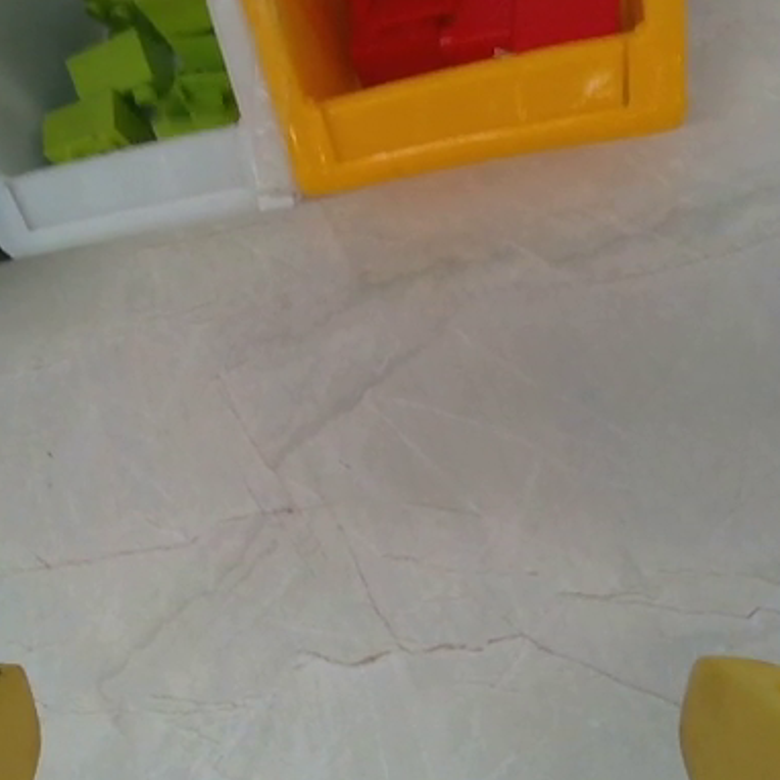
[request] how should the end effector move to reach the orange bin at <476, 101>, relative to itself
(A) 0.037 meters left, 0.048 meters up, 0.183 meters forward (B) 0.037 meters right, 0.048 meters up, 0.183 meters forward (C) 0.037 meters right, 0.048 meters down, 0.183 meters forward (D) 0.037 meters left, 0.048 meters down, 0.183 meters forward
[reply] (B) 0.037 meters right, 0.048 meters up, 0.183 meters forward
